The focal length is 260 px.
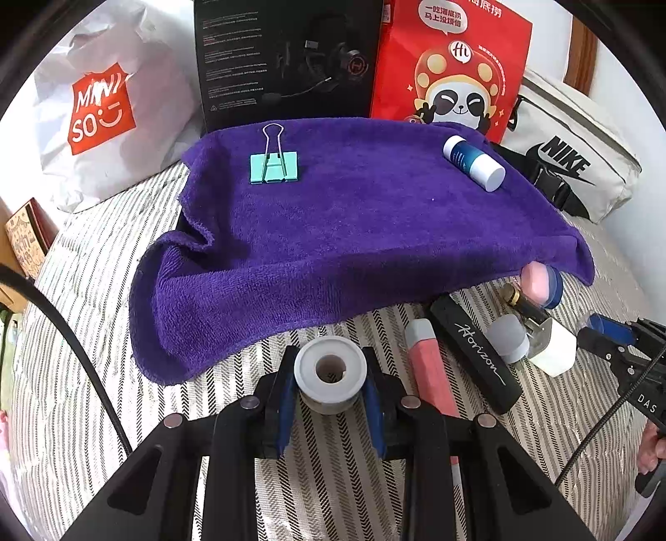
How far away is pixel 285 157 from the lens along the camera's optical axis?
19.9 centimetres

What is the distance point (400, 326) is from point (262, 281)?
0.08 m

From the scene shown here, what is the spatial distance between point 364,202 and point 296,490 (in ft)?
0.64

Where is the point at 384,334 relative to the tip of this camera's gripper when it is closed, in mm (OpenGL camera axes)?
(30, 9, -5)

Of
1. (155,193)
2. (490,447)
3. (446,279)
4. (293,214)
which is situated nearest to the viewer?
(490,447)

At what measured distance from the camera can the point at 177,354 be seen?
11.0cm

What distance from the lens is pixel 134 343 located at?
9.5 centimetres

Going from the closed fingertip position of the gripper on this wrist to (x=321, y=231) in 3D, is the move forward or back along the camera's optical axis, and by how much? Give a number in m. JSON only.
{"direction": "forward", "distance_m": 0.042}

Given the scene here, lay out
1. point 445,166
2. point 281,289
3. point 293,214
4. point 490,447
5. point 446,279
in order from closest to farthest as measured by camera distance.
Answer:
point 490,447
point 281,289
point 446,279
point 293,214
point 445,166

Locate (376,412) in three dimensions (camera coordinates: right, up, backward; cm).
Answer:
(1.5, -4.0, -7.5)

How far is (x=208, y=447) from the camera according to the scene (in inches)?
2.41

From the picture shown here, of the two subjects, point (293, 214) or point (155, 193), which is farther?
point (155, 193)

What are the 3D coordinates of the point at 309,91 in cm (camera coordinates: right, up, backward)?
(-2.3, 23.1, -23.5)

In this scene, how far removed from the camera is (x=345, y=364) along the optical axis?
0.10 m

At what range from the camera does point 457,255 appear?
124 mm

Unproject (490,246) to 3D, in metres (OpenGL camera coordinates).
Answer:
(0.095, 0.025, -0.128)

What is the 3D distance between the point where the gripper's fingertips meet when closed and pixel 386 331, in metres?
0.04

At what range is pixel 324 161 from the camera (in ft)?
0.76

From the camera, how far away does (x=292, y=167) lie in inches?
7.97

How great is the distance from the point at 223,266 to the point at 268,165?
0.360ft

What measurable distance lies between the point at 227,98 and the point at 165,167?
0.11 m

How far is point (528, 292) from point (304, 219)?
0.581 feet

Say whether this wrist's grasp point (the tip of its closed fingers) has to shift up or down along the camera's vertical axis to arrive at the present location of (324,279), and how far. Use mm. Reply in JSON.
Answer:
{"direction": "up", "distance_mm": 38}

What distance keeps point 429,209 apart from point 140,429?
256 millimetres

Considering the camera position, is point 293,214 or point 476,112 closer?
point 293,214

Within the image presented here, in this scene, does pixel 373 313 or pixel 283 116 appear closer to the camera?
pixel 373 313

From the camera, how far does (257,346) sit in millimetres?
128
